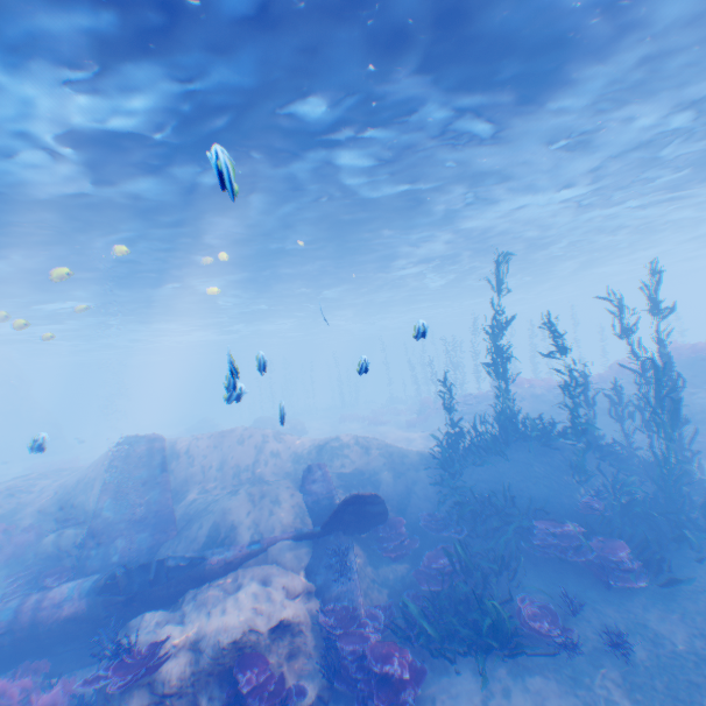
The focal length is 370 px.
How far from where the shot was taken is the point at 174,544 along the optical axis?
11322mm

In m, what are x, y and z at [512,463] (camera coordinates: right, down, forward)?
(5.13, 3.55, 11.98)

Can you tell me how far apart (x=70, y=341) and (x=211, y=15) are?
161 ft

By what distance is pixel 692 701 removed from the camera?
20.3 ft

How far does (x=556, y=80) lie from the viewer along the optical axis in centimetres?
1041

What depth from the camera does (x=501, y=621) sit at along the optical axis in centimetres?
829

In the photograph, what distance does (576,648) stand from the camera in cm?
757

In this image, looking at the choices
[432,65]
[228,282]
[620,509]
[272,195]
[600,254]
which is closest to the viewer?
[432,65]

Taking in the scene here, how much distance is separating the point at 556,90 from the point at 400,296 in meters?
32.2

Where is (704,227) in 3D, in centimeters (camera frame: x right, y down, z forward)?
(2779, -992, 2912)

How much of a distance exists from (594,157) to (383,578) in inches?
694

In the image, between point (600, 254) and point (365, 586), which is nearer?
point (365, 586)

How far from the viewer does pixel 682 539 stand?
8823 millimetres

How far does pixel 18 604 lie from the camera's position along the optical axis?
924cm

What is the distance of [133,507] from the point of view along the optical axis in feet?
41.3

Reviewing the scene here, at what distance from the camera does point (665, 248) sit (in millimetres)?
35281

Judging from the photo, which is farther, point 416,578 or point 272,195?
point 272,195

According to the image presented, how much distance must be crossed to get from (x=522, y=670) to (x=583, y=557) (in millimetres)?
3059

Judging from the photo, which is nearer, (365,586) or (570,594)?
(570,594)

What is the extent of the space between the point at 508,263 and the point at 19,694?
36.1 m

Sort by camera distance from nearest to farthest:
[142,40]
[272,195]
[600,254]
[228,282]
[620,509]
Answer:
[142,40] < [620,509] < [272,195] < [228,282] < [600,254]

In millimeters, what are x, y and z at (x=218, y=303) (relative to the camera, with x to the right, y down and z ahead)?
(-12257, -4518, 34111)

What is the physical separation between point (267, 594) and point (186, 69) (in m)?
12.2
